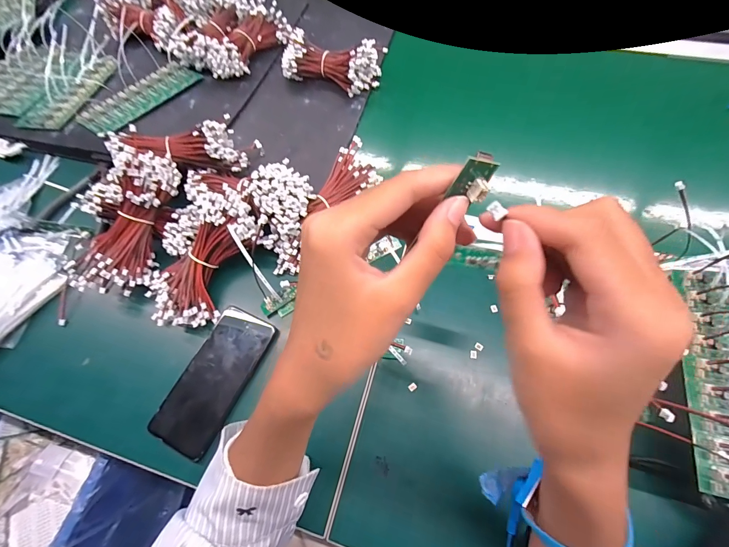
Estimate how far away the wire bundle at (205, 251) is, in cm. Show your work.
Edge pixels: (233, 189), (173, 325)
Physical size across the line of sight ≈ 18.4 cm
Size in the image = √((233 - 173)² + (325 - 189)²) = 149 px
Focal length ≈ 330 px
Distance from the camera = focal length · physical size / size in the image = 330 · 18.4 / 149 = 40.8 cm
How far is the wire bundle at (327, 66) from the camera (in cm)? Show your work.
Edge pixels: (281, 68), (380, 68)
Physical size across the line of sight ≈ 17.0 cm
Size in the image = 380 - 281 = 99 px
Distance from the camera = focal length · physical size / size in the image = 330 · 17.0 / 99 = 56.7 cm
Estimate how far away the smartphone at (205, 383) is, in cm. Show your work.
Edge pixels: (257, 317), (171, 447)
Physical size across the line of sight ≈ 17.9 cm
Size in the image = √((257 - 171)² + (447 - 317)²) = 156 px
Distance from the camera = focal length · physical size / size in the image = 330 · 17.9 / 156 = 37.9 cm
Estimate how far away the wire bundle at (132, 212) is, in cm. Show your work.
Edge pixels: (144, 151), (101, 293)
Physical size across the line of sight ≈ 18.7 cm
Size in the image = √((144 - 101)² + (293 - 151)²) = 148 px
Distance from the camera = focal length · physical size / size in the image = 330 · 18.7 / 148 = 41.7 cm
